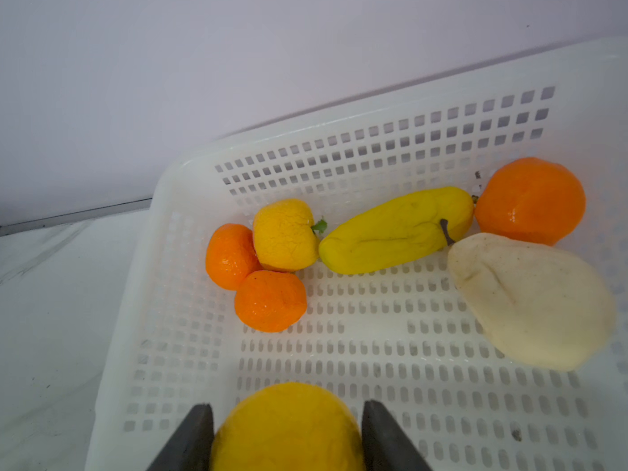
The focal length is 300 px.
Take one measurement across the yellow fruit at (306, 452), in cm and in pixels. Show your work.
Real size ≈ 4.1 cm
Edge pixels: (211, 452), (362, 452)
Apparent size = 362 - 211 = 151 px
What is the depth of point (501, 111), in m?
0.199
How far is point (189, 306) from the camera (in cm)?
26.8
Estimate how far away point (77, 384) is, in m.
0.363
